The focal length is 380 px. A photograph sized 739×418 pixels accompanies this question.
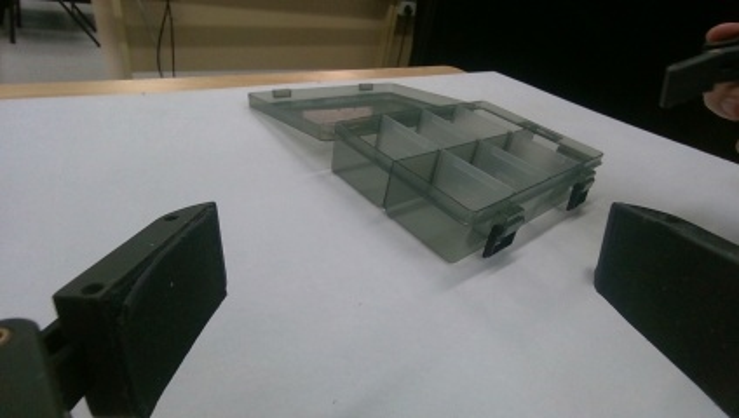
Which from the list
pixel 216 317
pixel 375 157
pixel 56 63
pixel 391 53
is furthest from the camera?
pixel 56 63

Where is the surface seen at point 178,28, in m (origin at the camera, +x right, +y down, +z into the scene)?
(-0.694, -0.657, 1.366)

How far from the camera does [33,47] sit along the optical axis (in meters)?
2.316

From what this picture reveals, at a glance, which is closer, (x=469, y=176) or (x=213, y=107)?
(x=469, y=176)

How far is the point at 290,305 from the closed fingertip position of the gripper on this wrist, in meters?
0.099

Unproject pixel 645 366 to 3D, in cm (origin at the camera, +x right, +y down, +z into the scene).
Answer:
(14.2, 8.1, 19.2)

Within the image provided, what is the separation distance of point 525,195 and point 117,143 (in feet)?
0.951

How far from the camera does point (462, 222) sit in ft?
0.690

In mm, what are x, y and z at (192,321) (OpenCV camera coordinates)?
(-37, 23, 79)

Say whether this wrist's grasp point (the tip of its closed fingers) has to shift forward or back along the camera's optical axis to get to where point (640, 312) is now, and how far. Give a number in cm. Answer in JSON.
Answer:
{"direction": "back", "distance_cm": 4.2}

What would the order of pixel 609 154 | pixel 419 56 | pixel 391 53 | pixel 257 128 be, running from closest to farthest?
1. pixel 257 128
2. pixel 609 154
3. pixel 419 56
4. pixel 391 53

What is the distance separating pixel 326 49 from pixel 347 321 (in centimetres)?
176.5

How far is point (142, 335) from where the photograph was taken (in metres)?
0.063

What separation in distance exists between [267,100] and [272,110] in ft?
0.177

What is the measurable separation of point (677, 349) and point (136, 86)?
503 millimetres

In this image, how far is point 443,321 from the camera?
19.3 cm

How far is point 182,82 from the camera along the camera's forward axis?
18.04 inches

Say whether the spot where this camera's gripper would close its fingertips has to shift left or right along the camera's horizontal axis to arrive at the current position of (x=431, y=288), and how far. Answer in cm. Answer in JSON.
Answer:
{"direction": "right", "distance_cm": 2.5}

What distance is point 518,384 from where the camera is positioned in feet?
0.560

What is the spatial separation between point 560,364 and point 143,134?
0.321m

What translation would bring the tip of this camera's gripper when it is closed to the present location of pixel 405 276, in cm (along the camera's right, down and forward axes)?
(1.1, 3.6, 10.4)

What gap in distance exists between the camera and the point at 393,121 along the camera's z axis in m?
0.298

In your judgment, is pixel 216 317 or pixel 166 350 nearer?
pixel 166 350

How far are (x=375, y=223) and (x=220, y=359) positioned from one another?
12.9 cm

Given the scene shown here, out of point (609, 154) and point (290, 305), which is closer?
point (290, 305)

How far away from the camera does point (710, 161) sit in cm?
48.6

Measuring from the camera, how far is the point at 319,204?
0.260m
